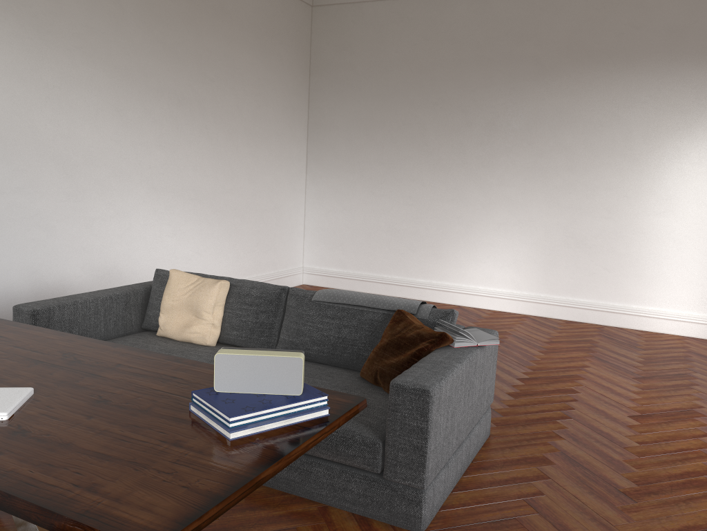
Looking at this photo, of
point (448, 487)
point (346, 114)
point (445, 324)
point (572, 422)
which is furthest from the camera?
point (346, 114)

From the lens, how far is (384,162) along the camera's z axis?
7.77m

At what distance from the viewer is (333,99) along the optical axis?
26.2ft

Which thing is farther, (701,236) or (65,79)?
(701,236)

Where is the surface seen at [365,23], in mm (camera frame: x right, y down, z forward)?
(151, -3191, 7649)

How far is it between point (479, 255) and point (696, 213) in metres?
2.32

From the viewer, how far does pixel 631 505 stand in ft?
9.66

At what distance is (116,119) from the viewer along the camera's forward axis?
17.4 feet

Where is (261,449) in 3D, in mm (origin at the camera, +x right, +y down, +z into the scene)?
(-248, 459, 1648)

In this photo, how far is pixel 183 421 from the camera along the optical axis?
5.93ft

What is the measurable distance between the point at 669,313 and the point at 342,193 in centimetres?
412

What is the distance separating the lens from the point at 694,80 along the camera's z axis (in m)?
6.20

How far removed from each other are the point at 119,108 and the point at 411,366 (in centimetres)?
375

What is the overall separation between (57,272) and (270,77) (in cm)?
360

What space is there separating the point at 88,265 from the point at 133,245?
0.53 m

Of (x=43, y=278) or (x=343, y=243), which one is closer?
(x=43, y=278)

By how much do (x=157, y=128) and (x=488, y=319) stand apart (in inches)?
157

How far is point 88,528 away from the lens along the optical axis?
1260 millimetres

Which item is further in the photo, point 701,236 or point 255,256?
point 255,256

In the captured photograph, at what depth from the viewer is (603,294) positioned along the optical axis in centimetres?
683

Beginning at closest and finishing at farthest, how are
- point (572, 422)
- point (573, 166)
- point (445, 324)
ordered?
1. point (445, 324)
2. point (572, 422)
3. point (573, 166)

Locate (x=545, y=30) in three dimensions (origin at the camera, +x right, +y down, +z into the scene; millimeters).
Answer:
(2114, -2733, 6753)

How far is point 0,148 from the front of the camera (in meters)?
4.41
